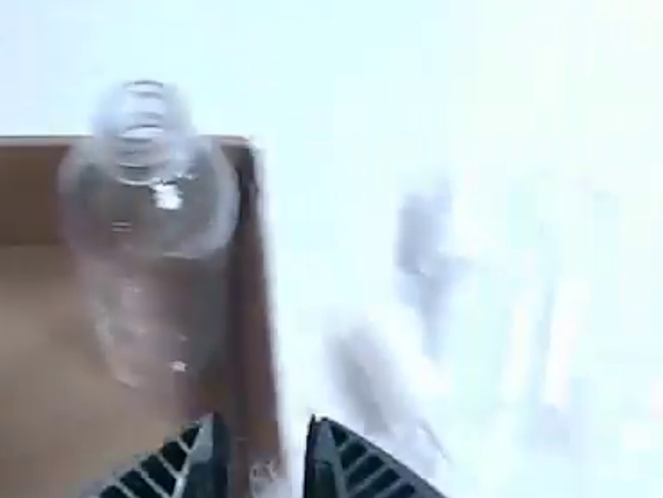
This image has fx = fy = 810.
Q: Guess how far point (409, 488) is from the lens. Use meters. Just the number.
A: 0.113
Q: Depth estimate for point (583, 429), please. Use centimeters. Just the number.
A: 27.2
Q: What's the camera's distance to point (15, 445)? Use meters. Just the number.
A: 0.238
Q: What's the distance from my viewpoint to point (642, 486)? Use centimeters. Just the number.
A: 26.5
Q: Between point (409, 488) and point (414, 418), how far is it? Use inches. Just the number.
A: 6.0
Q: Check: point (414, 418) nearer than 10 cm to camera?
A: No.
